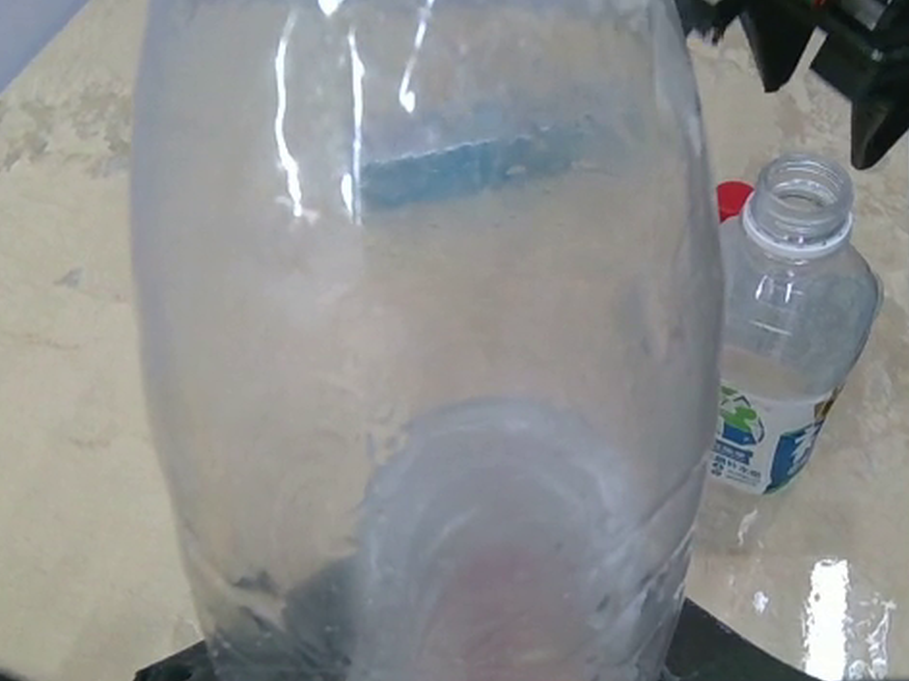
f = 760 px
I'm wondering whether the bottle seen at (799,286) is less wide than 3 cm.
no

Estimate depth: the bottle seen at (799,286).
22.3 cm

